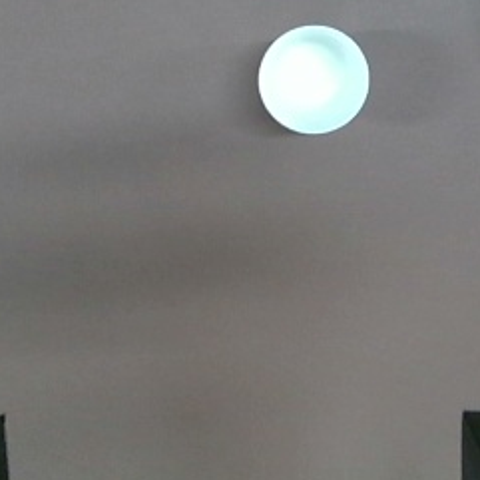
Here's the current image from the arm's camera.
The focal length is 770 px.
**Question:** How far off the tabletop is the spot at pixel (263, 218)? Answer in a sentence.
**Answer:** It's 0 mm up.

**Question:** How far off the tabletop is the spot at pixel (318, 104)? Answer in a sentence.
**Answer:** It's 38 mm up.

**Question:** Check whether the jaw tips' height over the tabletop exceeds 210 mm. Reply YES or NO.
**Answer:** YES

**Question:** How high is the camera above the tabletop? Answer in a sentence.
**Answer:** It's 621 mm up.

